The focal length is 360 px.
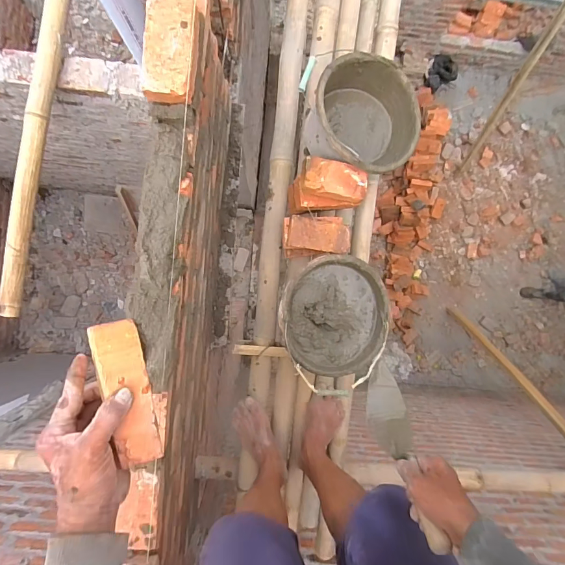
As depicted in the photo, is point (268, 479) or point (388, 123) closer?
point (268, 479)

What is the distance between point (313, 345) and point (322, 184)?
39.7 centimetres

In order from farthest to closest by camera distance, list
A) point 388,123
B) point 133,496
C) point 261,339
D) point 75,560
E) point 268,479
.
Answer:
1. point 261,339
2. point 388,123
3. point 268,479
4. point 133,496
5. point 75,560

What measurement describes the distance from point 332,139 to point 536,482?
1.347 m

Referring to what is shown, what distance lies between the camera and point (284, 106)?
1.038 meters

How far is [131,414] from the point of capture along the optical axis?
395mm

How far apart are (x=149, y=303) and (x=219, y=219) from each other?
57.4 centimetres

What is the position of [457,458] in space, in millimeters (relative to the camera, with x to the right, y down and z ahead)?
(1036, 1040, 2153)

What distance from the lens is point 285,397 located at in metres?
1.098

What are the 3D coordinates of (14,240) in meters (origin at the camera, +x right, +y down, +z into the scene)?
(-0.825, -0.129, 1.121)

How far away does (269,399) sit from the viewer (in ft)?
3.709

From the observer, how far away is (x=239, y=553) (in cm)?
50.5

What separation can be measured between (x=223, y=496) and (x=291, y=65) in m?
1.594

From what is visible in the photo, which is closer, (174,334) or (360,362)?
(174,334)

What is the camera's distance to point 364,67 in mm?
918

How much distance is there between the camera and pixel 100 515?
1.186ft

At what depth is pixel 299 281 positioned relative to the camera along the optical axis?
0.894 metres

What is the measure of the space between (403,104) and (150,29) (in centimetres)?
62.2

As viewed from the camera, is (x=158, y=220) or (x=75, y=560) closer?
(x=75, y=560)

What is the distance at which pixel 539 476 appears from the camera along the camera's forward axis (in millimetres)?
1266

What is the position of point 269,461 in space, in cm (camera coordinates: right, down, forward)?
(-3.5, 49.3, 100.3)

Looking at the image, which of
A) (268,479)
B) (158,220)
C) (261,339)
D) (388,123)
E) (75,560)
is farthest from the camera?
(261,339)

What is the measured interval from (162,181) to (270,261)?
0.489 metres
